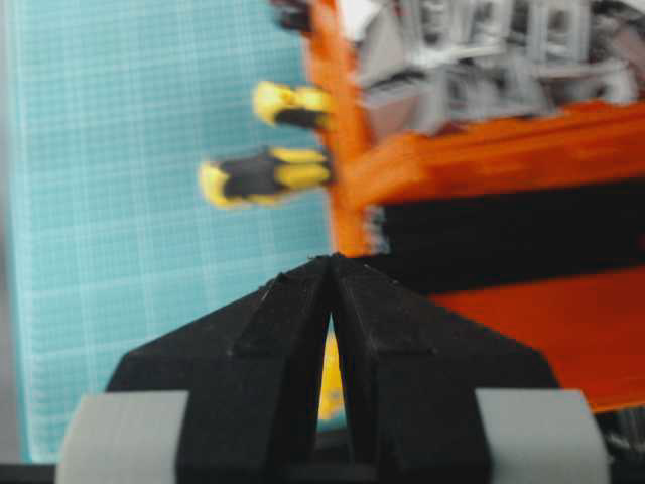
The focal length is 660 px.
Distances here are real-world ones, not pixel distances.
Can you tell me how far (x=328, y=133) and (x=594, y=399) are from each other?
20.3 cm

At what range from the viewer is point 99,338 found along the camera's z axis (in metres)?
0.521

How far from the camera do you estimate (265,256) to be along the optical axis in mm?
534

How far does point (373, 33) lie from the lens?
281 millimetres

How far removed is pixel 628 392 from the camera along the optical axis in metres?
0.264

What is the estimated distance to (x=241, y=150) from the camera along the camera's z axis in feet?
1.806

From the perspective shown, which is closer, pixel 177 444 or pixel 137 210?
pixel 177 444

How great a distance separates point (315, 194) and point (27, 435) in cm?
29.5

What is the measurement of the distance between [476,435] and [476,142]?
0.194m

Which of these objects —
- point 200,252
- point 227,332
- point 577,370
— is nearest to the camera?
point 227,332

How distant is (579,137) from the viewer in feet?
0.811

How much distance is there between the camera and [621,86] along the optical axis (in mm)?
264

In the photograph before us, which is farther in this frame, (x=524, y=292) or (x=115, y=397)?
(x=524, y=292)

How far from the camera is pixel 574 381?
0.263 meters

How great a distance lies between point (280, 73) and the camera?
564mm

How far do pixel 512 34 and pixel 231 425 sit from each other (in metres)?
0.254

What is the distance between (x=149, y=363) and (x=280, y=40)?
0.525 m

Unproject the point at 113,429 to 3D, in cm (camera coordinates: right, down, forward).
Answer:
(-2.1, 1.8, 6.7)

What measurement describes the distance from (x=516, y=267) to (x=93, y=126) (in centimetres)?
40.7

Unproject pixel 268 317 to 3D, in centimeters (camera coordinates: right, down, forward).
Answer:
(-0.8, 1.0, 10.4)

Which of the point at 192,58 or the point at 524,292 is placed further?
the point at 192,58

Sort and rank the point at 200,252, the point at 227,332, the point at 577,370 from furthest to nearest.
the point at 200,252 → the point at 577,370 → the point at 227,332

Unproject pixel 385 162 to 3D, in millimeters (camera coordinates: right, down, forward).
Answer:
(26, -35, 261)
